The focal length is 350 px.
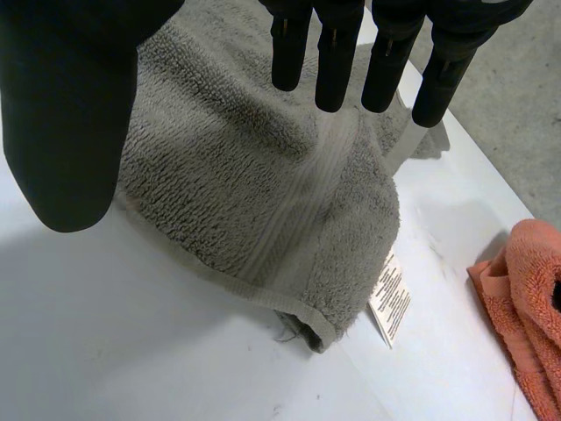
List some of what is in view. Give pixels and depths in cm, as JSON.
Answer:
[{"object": "white label", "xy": [392, 303], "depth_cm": 21.4}, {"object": "towel", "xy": [245, 176], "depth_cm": 18.3}]

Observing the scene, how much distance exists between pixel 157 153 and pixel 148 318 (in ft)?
0.24

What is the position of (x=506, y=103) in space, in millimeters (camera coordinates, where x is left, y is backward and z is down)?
(-364, -544, -165)

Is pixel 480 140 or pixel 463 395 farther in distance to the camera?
pixel 480 140

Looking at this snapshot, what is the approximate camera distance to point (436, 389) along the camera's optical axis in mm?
209

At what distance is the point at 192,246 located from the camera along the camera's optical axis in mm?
154

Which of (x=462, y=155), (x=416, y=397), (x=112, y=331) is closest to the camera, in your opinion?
(x=112, y=331)

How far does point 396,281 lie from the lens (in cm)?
22.5

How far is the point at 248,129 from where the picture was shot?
19.4 cm

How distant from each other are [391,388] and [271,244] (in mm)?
105

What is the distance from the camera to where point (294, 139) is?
20.9cm

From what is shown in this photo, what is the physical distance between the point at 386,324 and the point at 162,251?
0.14 m

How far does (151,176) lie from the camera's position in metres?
0.15

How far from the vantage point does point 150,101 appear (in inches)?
6.73

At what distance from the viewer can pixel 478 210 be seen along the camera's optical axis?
402 mm

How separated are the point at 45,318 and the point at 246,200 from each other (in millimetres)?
97

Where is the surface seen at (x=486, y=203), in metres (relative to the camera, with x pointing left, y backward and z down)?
(-0.265, -0.435, -0.006)

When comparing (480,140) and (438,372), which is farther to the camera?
(480,140)
